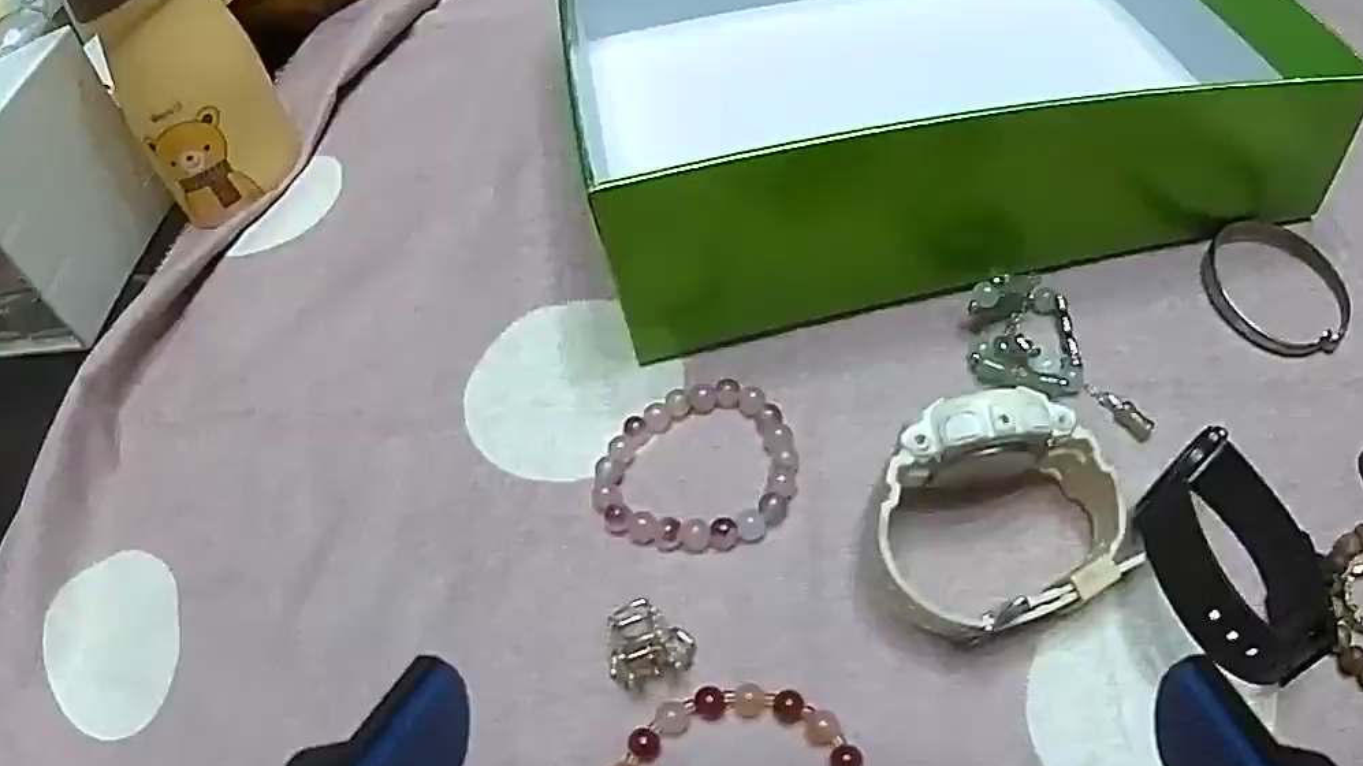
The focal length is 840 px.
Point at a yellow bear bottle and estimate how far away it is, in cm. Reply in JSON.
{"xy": [196, 93], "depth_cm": 26.4}
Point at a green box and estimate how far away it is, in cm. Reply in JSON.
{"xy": [857, 88], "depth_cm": 33.5}
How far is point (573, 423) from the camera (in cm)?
25.0
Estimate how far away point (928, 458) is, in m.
0.20
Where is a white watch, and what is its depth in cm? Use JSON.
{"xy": [1001, 434], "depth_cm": 19.8}
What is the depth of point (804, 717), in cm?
19.9
